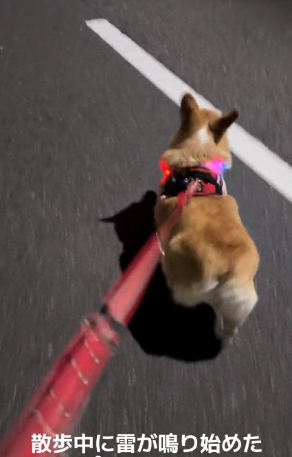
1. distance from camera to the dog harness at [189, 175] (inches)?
Roughly 83.3 in.
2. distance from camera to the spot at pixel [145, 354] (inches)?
Roughly 81.0 in.
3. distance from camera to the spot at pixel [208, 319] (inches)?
Roughly 84.4 in.
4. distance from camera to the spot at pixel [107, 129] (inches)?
Roughly 106.2 in.
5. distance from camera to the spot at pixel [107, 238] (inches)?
Roughly 91.9 in.
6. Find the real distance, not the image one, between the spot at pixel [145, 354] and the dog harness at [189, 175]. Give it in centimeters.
Roughly 48.4 cm.
